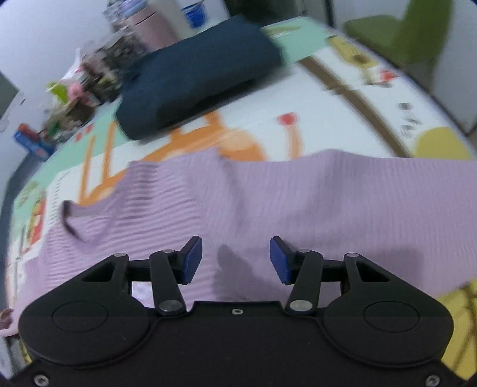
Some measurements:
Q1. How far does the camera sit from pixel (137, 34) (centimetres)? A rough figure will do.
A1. It's 46 cm away.

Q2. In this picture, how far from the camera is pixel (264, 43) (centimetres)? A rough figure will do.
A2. Roughly 27 cm.

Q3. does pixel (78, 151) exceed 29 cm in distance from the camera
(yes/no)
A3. yes

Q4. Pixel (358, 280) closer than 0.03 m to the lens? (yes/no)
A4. no

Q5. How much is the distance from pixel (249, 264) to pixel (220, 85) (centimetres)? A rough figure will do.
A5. ~24 cm

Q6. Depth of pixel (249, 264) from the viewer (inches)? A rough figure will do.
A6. Estimated at 7 in.

